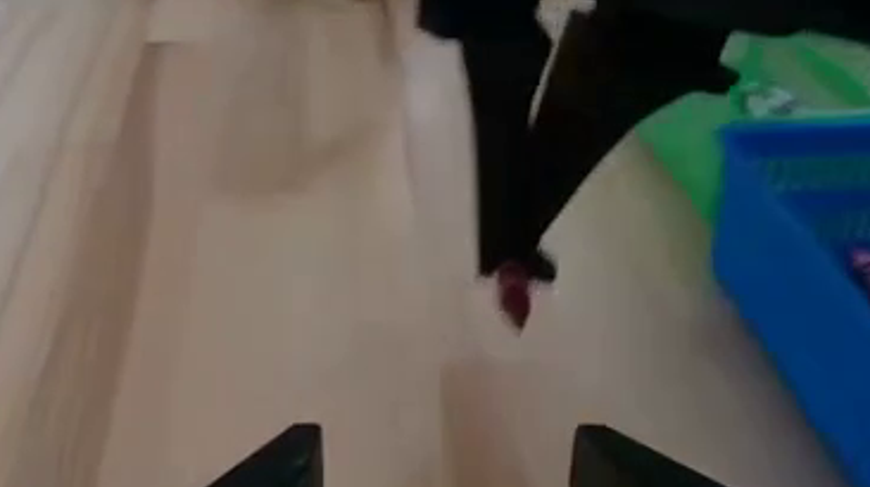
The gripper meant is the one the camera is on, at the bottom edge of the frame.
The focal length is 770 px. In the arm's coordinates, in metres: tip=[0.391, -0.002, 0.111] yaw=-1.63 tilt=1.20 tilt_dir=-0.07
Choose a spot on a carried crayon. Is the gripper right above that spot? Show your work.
Carried crayon: pixel (514, 291)
Where the gripper would land: below the image
Offset right in the image ≈ 0.023 m
Offset up in the image ≈ 0.089 m
Image right, in the arm's axes = (cos(yaw), sin(yaw)) = (cos(-1.63), sin(-1.63)) = (-0.059, -0.998)
Image up, in the arm's axes = (-sin(yaw), cos(yaw)) = (0.998, -0.059)
Move = offset right · image right + offset up · image up = 0.023 · (-0.059, -0.998) + 0.089 · (0.998, -0.059) = (0.087, -0.028) m
New position = tip + move = (0.391, -0.002) + (0.087, -0.028) = (0.478, -0.030) m
Length of the move = √(0.087² + (-0.028)²) = 0.091 m
Lined up (within 0.02 m)? 0.091 ≥ 0.02, so no
